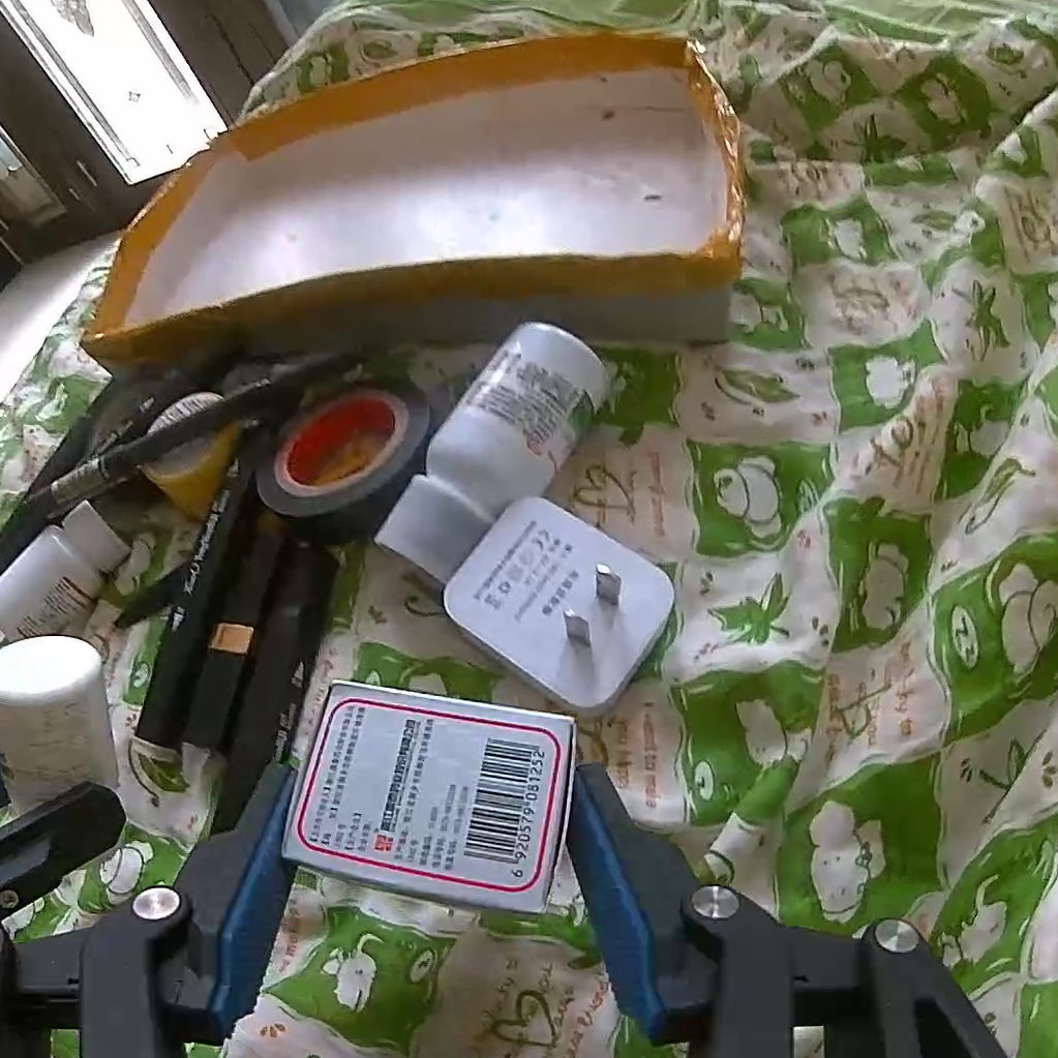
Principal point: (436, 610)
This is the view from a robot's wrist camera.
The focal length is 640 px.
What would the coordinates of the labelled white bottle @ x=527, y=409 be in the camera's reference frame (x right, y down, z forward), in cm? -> [2.4, -5.4, 16.0]
